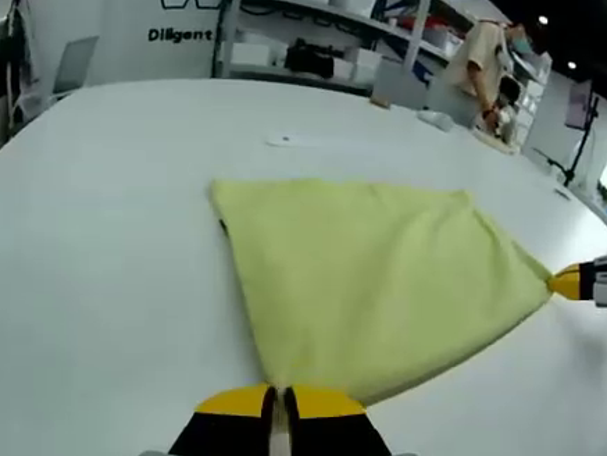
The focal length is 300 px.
- If I'm looking through this camera, how far away is the white table at 42,271 (meters)?
- 0.145 m.
- Find out if the point at 334,277 is farther than 0.3 m from the camera
(yes/no)
- No.
- Could you tell me how far apart the white table at 42,271 and the point at 446,168 really are (meters)?
- 0.608 m.
